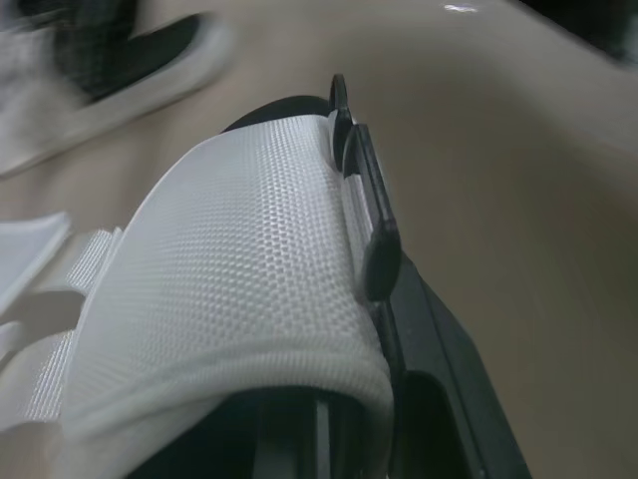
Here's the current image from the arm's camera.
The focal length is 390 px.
Find the distance between the spot at (255, 183) and the camera. Roughly is fine. Don't use digits. -> eight centimetres
I need to know if the spot at (416, 285) is closer than 10 centimetres to the camera. -> yes
What depth does the camera see the spot at (432, 308) at? Roughly is fine. Don't use digits. -> seven centimetres
Give me the depth of the spot at (401, 322). Roughly is fine. Don't use digits. -> six centimetres
how far away is the spot at (416, 285) from the spot at (378, 313)
Roughly is fine. Don't use digits. -> one centimetre
Is the gap between the camera and the spot at (290, 179) smaller than 3.7 centimetres? -> no
Tell me the distance between the spot at (255, 183) and the spot at (208, 260). Roughly is fine. Don't use digits. -> two centimetres
